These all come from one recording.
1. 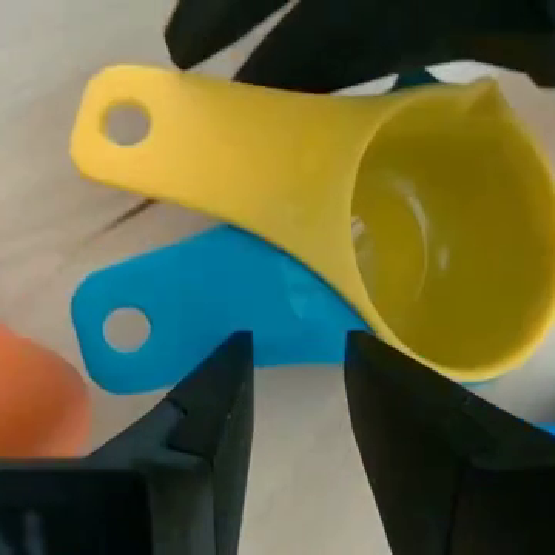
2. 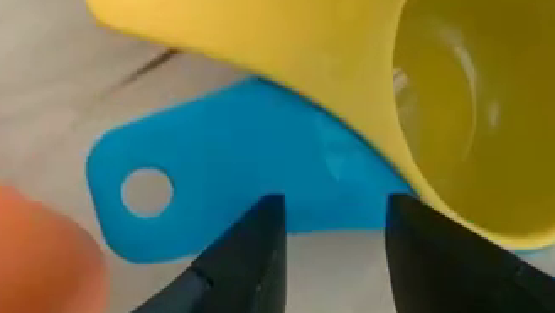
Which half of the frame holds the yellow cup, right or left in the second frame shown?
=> Right.
